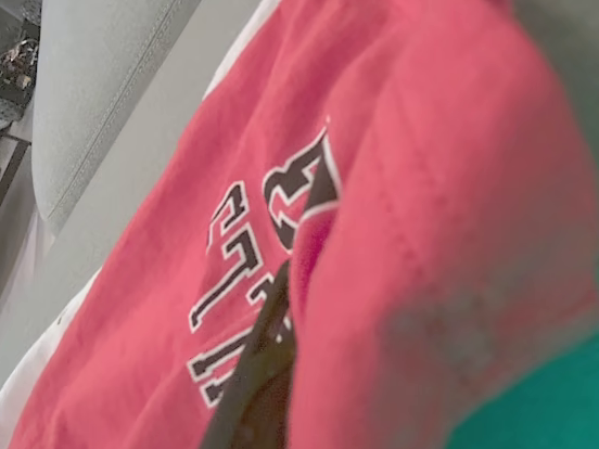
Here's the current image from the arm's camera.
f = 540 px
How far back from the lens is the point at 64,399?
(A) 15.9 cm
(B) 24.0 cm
A
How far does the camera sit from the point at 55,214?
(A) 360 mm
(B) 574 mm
B
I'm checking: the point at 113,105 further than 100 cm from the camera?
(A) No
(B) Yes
A
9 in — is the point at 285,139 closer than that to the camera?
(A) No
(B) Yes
B
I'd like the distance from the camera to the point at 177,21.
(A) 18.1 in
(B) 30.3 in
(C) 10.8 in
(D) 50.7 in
A
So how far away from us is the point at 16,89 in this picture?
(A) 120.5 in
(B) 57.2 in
A
